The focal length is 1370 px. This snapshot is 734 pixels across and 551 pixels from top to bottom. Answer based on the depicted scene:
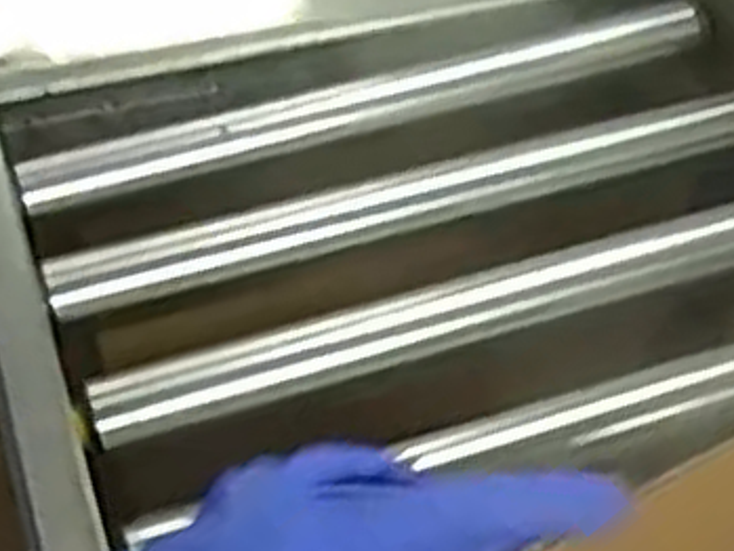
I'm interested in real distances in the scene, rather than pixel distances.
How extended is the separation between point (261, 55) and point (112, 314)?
26.7 centimetres

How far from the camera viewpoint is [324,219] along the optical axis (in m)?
0.859

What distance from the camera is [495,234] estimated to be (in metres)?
0.900

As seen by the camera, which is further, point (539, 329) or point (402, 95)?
point (402, 95)

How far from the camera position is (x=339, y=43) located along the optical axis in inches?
40.01

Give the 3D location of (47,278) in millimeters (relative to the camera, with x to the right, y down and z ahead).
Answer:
(-188, 2, 815)

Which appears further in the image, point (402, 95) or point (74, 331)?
point (402, 95)

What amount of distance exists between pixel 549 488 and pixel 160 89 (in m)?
0.689

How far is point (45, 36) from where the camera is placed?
47.73 inches

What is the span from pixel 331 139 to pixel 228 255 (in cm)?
13.8

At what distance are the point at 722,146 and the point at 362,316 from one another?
0.302 m

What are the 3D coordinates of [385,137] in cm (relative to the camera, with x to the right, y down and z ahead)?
(1.3, -9.6, 95.5)

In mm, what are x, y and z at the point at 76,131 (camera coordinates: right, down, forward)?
(-207, -103, 984)

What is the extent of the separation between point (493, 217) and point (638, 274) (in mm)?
113

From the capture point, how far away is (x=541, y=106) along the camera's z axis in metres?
0.990

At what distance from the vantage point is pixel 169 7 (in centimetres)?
127.9

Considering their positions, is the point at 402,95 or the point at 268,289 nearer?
the point at 268,289

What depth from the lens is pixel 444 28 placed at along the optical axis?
102.8 cm

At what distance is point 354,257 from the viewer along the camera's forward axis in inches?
34.23

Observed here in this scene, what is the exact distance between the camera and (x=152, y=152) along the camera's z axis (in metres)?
0.906

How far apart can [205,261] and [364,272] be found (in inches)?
4.03
